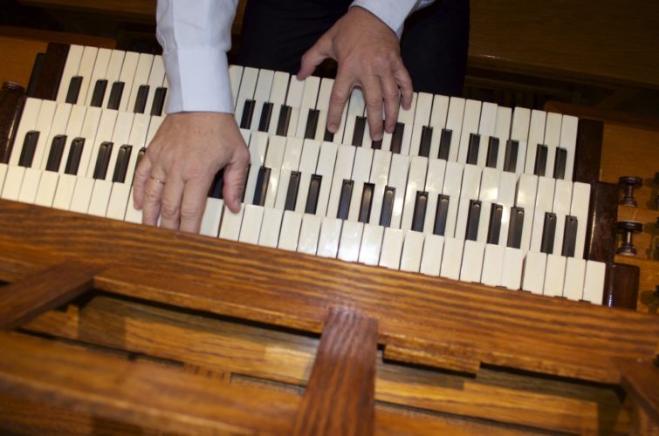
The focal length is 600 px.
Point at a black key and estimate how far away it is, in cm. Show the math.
Location: (548, 233)
Opposite edges: (546, 253), (551, 212)
Span in pixels = sqrt((551 - 546)^2 + (253 - 212)^2) = 41 px
True span: about 4.7 cm
Depth = focal length * true span / span in pixels = 600 * 4.7 / 41 = 68.8 cm
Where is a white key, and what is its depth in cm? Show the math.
Location: (580, 214)
Opposite edges: (580, 182), (580, 258)
Span in pixels = 258 - 182 = 76 px
True span: about 8.7 cm
Depth = focal length * true span / span in pixels = 600 * 8.7 / 76 = 68.7 cm
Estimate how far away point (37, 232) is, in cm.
56.0
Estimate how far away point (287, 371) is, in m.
0.523
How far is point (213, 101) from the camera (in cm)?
69.1
